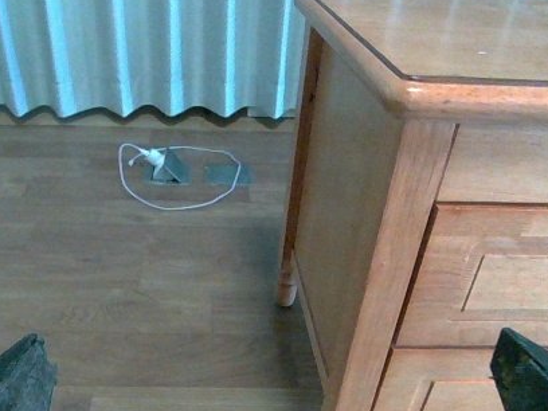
> Under 40 inches from my fingertips to the drawer at (537, 294)?
A) Yes
B) No
A)
